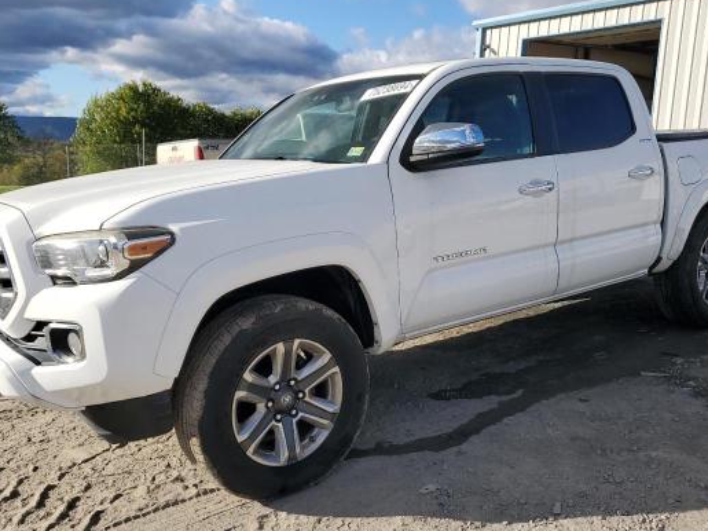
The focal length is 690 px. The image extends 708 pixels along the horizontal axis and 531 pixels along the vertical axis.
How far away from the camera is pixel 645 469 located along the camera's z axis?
320cm

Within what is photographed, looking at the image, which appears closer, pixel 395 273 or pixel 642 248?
pixel 395 273

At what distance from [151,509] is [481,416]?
6.02 ft

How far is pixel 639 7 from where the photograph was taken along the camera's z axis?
1448 cm

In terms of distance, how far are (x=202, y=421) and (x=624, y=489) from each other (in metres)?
1.88

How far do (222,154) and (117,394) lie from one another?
2194mm

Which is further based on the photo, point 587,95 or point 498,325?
point 498,325

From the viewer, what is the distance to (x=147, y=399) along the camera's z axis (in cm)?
271

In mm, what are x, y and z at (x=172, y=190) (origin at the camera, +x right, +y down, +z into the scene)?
(-751, -309, 2900)

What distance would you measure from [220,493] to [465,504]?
111 centimetres

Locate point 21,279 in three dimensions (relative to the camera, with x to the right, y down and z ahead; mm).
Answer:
(-1307, 58, 2757)

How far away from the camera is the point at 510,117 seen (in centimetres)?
403

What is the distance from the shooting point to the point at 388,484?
10.3ft

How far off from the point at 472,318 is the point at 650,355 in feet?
5.95

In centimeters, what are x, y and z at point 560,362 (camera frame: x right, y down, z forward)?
(144, 68, 476)

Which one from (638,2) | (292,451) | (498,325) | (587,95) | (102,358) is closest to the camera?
(102,358)

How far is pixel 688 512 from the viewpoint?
285cm

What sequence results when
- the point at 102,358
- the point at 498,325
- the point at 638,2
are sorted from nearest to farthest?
the point at 102,358 → the point at 498,325 → the point at 638,2

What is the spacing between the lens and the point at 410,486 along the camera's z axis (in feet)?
10.2

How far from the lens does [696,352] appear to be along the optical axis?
4846 millimetres

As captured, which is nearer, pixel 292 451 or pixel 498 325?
pixel 292 451

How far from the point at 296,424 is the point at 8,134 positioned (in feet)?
127

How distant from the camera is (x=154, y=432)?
9.20 ft
